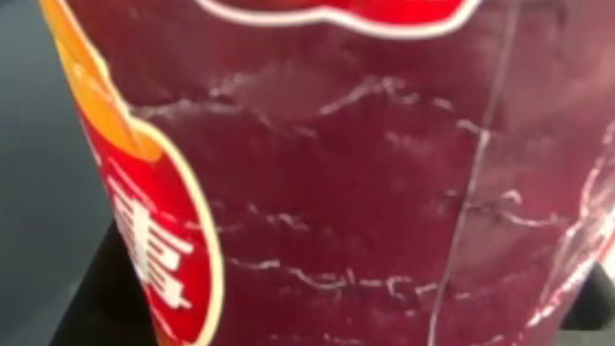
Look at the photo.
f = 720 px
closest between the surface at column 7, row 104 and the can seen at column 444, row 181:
can seen at column 444, row 181
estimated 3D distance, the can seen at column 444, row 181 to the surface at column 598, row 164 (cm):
1.1
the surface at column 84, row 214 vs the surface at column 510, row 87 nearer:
surface at column 510, row 87
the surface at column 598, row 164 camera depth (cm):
5.2
